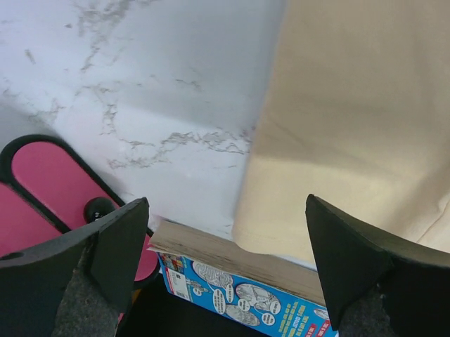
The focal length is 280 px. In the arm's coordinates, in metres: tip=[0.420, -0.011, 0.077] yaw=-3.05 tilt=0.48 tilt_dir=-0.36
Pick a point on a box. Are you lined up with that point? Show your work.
Box: pixel (272, 312)
Spot straight below the gripper: (261, 150)
Offset right in the image: about 0.032 m
Offset up in the image: about -0.182 m
Image right, in the arm's axes = (cos(yaw), sin(yaw)) = (cos(-3.05), sin(-3.05)) = (-0.996, -0.091)
Image up, in the arm's axes = (-sin(yaw), cos(yaw)) = (0.091, -0.996)
Move = offset right * image right + offset up * image up = 0.032 * (-0.996, -0.091) + (-0.182) * (0.091, -0.996) = (-0.048, 0.178) m
Goal = tip + move = (0.420, -0.011) + (-0.048, 0.178) = (0.372, 0.167) m
Distance to move = sqrt((-0.048)^2 + 0.178^2) = 0.184 m
Lined up (within 0.02 m)? 0.184 >= 0.02, so no
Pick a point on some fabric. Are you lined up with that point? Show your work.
Fabric: pixel (354, 128)
Spot straight below the gripper: (261, 150)
Offset right in the image: about 0.053 m
Offset up in the image: about 0.028 m
Image right, in the arm's axes = (cos(yaw), sin(yaw)) = (cos(-3.05), sin(-3.05)) = (-0.996, -0.091)
Image up, in the arm's axes = (-sin(yaw), cos(yaw)) = (0.091, -0.996)
Move = offset right * image right + offset up * image up = 0.053 * (-0.996, -0.091) + 0.028 * (0.091, -0.996) = (-0.050, -0.033) m
Goal = tip + move = (0.420, -0.011) + (-0.050, -0.033) = (0.370, -0.044) m
Distance to move = sqrt((-0.050)^2 + (-0.033)^2) = 0.060 m
Lined up (within 0.02 m)? 0.060 >= 0.02, so no
